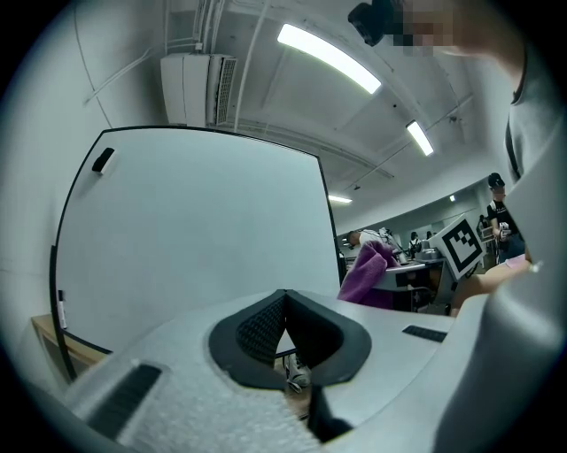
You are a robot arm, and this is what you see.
need distance the spot at (400, 270) to the spot at (249, 130)
(Unit: metres) Format: JSON -> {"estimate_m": 2.679}
Depth to the spot at (194, 274), please. (Unit: metres) Format: JSON -> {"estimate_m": 0.332}
Is the spot at (183, 295) at a shallower depth than the spot at (405, 223)? Format: JSON -> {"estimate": true}
Is the spot at (225, 297) further back in the scene than the spot at (400, 270)? Format: JSON -> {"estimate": true}
